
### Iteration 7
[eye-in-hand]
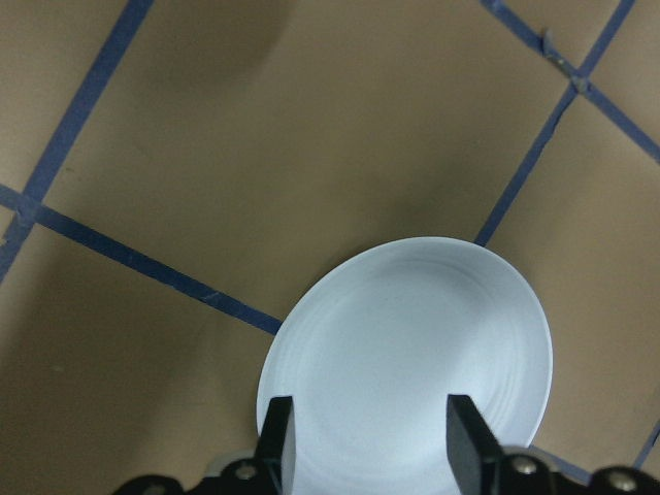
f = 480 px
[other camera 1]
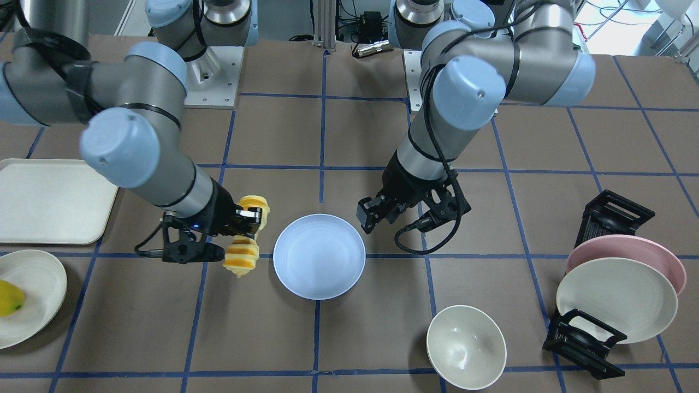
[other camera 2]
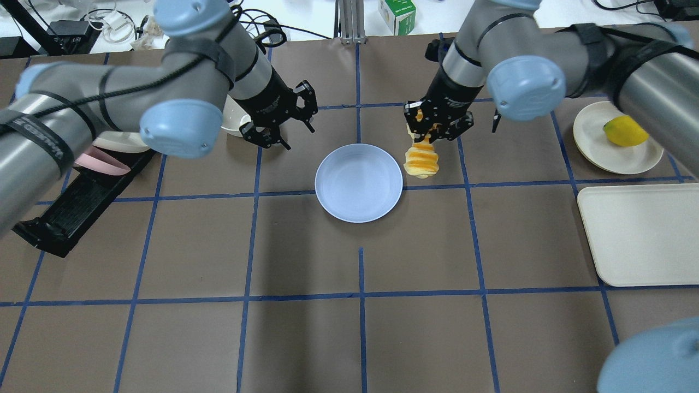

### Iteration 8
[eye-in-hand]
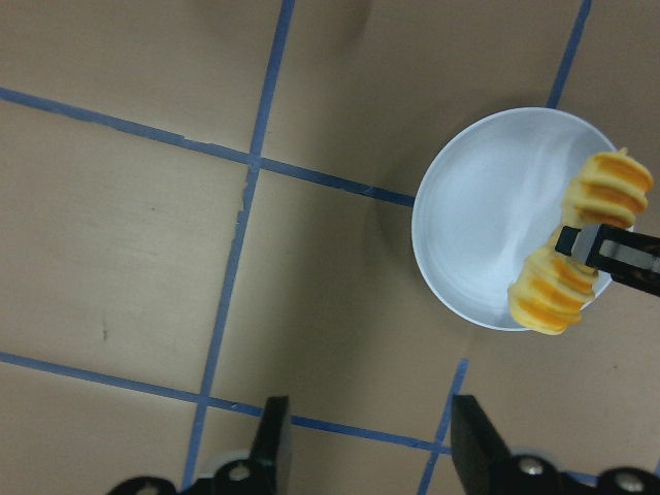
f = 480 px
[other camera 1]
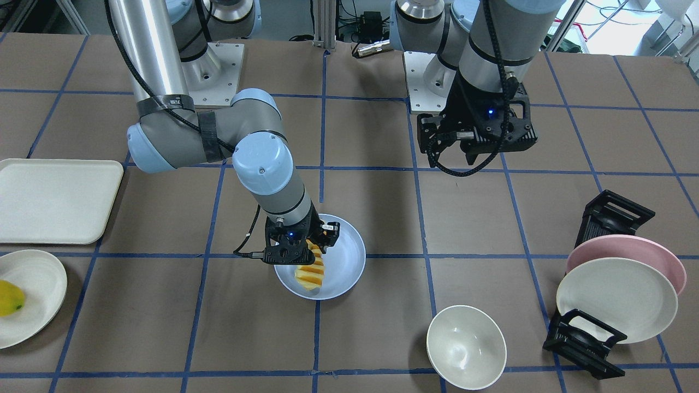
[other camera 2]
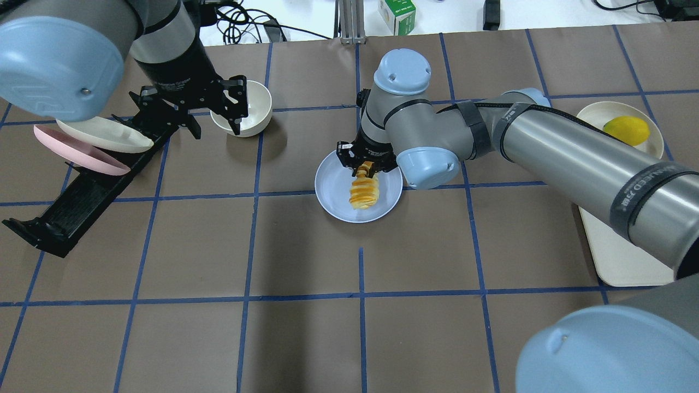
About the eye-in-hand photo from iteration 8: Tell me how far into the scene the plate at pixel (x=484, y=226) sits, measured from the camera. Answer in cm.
44.8cm
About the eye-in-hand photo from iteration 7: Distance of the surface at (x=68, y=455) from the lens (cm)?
31.2cm
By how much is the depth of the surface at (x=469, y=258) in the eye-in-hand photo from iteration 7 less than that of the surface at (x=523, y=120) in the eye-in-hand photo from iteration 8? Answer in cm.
10.2cm
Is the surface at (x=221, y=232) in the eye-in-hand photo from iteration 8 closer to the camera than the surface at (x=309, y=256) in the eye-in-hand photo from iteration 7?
no
